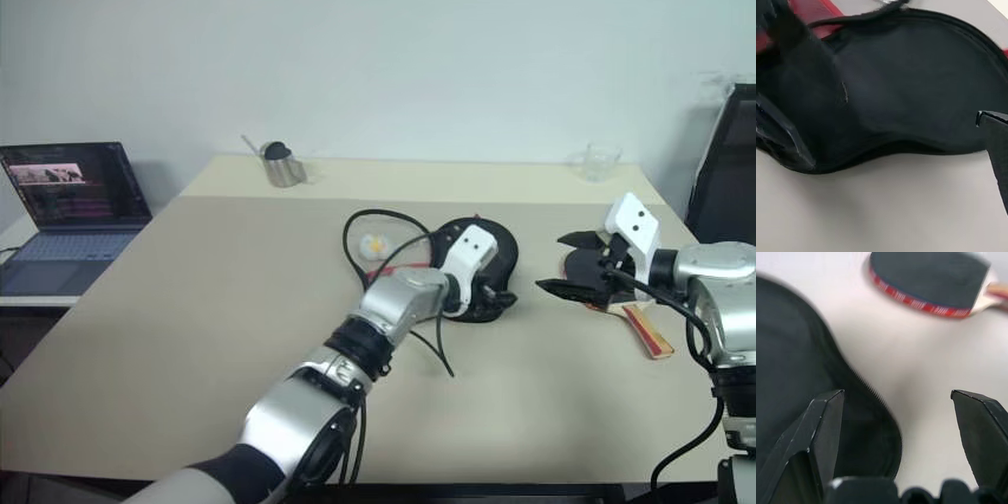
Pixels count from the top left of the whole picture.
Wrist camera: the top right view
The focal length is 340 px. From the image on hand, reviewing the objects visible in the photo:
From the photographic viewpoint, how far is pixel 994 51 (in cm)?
34.4

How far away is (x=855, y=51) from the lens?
30.3 cm

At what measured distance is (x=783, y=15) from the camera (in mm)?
185

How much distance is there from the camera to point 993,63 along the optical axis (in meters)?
0.342

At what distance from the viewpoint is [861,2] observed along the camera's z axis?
1.119 feet

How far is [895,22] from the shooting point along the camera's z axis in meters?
0.329

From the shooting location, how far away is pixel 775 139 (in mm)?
190

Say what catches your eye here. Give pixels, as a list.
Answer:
- case (905, 97)
